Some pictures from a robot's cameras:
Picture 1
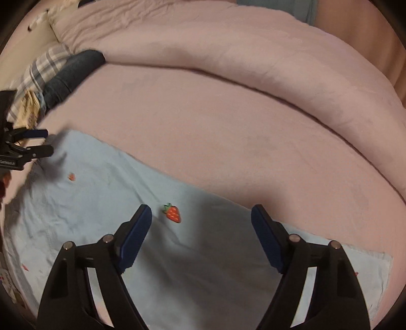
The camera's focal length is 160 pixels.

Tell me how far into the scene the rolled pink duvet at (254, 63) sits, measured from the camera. 190 millimetres
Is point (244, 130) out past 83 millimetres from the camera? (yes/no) yes
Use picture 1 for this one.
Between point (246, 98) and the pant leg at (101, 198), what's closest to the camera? the pant leg at (101, 198)
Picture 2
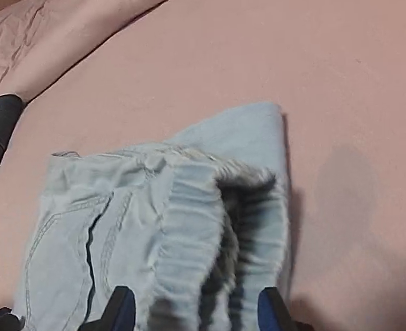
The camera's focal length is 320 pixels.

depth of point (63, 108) 477 millimetres
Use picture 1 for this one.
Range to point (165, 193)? 132 millimetres
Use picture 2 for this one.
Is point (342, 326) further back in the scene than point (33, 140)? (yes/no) no
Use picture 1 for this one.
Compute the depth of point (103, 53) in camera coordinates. 300 millimetres
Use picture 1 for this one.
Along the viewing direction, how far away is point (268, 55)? 175 millimetres
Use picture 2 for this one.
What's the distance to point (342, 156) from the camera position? 169 millimetres
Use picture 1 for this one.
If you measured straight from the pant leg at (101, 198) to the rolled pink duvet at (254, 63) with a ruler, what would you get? 266 millimetres
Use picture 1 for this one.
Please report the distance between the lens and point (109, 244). 64 millimetres
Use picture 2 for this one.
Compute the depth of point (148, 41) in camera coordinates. 408 millimetres
